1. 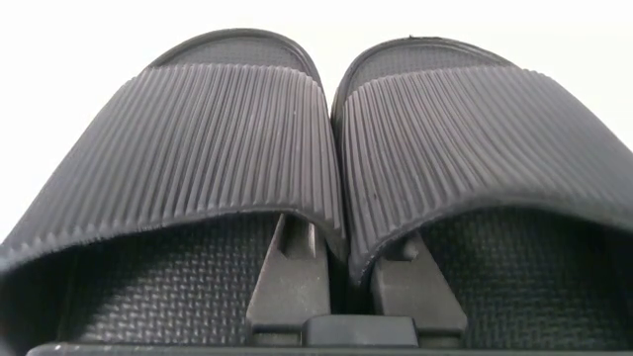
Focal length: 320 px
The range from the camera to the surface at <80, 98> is 248 mm.
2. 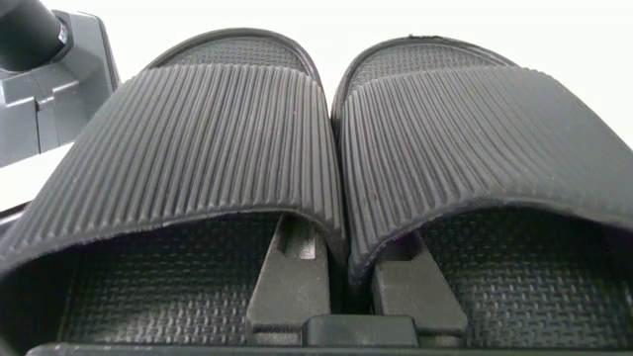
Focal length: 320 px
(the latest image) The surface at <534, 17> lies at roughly 330 mm from the camera.
